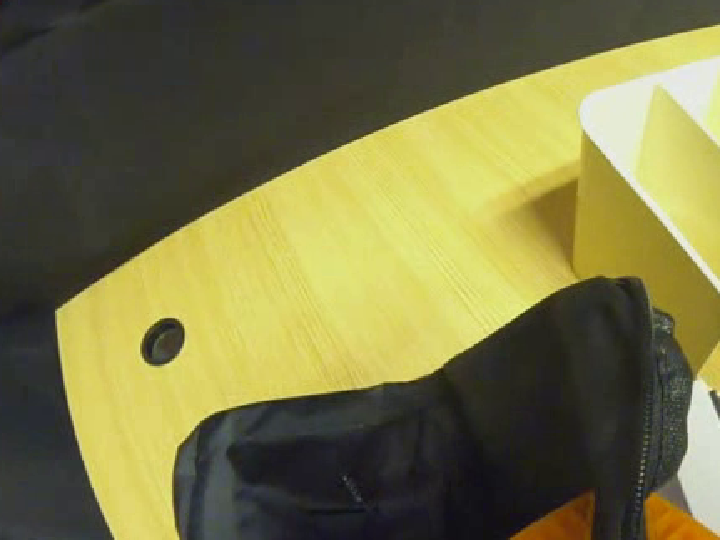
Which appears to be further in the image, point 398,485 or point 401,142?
point 401,142

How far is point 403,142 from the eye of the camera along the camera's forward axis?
0.649 metres

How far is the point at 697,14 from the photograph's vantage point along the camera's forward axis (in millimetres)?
589

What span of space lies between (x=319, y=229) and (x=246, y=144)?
0.142 metres

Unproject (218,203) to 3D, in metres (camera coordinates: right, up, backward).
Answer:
(-0.186, 0.092, -0.659)

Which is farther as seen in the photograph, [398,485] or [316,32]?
[316,32]

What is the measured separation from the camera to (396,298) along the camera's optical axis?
53.8 cm

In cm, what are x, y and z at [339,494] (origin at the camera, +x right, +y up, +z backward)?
(-2.6, -16.6, -33.8)

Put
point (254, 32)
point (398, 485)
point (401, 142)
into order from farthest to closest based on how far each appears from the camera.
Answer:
point (401, 142)
point (254, 32)
point (398, 485)

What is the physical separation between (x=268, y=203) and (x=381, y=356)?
271 mm

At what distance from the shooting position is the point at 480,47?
0.589 m

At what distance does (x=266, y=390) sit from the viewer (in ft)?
1.750

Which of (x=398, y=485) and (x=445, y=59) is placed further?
(x=445, y=59)

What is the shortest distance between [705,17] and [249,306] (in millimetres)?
760

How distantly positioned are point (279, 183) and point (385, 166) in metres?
0.136

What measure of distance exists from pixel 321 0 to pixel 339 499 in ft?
1.556

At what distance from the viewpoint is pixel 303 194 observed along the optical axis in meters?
0.648

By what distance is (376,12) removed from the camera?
0.498 metres

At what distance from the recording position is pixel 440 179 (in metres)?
0.603

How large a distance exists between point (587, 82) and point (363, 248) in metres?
0.390

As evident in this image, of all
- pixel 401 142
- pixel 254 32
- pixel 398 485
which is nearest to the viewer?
pixel 398 485

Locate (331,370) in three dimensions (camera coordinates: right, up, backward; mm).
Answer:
(-32, -108, -523)

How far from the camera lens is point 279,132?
606 mm
